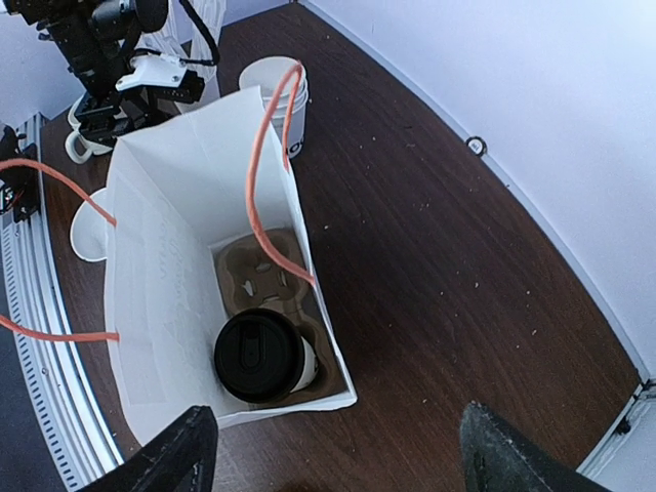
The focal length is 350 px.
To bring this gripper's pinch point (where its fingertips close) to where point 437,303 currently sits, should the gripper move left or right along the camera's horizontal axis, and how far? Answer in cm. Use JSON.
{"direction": "right", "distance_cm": 13.6}

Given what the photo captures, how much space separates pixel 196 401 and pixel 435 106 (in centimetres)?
59.7

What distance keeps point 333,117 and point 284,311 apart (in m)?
0.33

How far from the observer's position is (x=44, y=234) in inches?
18.40

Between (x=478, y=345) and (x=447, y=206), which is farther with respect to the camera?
(x=447, y=206)

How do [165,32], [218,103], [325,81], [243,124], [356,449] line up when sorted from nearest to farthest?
[218,103], [243,124], [356,449], [165,32], [325,81]

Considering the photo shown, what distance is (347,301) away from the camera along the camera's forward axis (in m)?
0.44

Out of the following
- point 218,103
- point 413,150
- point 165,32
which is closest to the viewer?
point 218,103

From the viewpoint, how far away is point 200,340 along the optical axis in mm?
290

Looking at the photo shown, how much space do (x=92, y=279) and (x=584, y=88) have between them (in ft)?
2.44

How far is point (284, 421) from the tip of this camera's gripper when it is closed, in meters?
0.34

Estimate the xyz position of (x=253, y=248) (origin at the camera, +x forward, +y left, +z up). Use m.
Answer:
(0.443, 0.103, -0.007)

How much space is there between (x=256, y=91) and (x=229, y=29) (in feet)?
2.09

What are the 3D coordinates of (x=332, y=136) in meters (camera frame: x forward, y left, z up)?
(0.549, 0.001, 0.173)

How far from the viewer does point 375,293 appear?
1.466 ft

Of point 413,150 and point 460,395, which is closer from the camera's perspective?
point 460,395

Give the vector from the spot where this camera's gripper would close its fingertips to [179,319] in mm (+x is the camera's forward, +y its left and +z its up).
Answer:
(170, 127, -7)

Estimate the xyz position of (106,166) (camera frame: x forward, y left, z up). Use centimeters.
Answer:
(52.5, 40.9, 13.9)

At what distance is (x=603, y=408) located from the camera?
377mm

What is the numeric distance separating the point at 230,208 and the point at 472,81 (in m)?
0.44

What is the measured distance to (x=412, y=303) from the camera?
0.44m

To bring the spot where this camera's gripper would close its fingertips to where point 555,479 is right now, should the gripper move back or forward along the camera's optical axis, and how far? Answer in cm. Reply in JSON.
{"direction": "back", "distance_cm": 4.2}

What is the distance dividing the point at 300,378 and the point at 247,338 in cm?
5.9

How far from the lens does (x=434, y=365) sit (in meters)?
0.41

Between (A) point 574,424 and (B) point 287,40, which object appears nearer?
(A) point 574,424

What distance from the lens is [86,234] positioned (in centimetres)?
42.8

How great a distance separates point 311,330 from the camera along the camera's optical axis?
425mm
